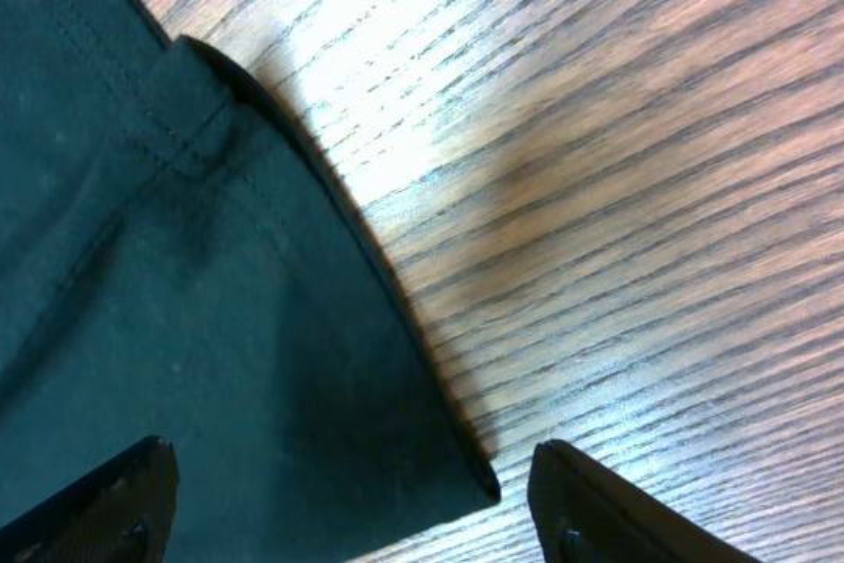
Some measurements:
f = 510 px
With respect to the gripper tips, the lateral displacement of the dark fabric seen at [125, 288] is 2.7 inches left.
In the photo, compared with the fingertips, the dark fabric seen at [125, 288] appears higher.
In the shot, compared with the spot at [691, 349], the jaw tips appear lower.
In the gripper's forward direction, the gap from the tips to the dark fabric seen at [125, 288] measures 2.5 inches.
